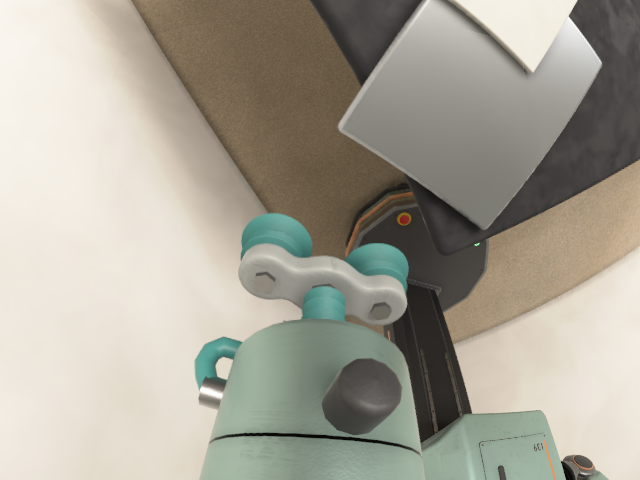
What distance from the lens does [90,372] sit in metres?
0.35

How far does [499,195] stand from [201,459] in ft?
2.38

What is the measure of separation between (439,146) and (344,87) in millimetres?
767

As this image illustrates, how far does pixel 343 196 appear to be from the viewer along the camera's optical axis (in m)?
1.18

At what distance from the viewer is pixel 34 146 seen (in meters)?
0.35

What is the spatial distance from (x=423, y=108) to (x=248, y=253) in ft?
0.94

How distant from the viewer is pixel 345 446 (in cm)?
4.0

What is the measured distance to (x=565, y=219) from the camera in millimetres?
1122

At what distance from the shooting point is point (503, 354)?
1361mm

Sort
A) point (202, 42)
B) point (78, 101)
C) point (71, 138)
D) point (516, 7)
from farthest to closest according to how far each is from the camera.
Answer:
point (202, 42)
point (78, 101)
point (71, 138)
point (516, 7)

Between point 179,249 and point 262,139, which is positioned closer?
point 179,249

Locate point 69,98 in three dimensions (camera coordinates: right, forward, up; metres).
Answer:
(-0.602, 0.452, 0.340)

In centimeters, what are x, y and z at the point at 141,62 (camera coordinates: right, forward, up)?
(-62.3, 74.4, 61.9)

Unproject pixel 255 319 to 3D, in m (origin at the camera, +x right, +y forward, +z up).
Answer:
(-0.199, 0.856, -0.245)

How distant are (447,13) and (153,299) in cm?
70.6

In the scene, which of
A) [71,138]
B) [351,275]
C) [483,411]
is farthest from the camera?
[483,411]

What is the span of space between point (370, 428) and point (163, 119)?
998mm

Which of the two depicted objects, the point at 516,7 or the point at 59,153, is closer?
the point at 516,7

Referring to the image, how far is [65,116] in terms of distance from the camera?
0.44 m

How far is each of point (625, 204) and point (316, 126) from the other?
1.83 m

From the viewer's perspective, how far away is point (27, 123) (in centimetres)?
33.8

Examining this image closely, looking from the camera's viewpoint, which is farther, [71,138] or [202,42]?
[202,42]

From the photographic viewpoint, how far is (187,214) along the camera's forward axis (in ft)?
2.49
